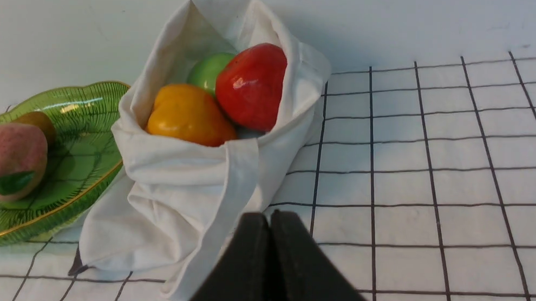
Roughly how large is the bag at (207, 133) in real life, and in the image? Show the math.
Physical span ≈ 25.8 cm
Edge pixels: (127, 270), (276, 17)
Apparent span = √((276 - 127)² + (270 - 17)²) = 294 px
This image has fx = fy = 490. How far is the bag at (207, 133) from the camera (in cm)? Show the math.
Depth = focal length × physical span / apparent span = 490 × 25.8 / 294 = 43.0 cm
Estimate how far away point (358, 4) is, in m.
0.521
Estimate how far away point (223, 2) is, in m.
0.491
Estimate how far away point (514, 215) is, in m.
0.372
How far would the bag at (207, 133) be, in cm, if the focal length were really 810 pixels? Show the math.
Depth = focal length × physical span / apparent span = 810 × 25.8 / 294 = 71.1 cm
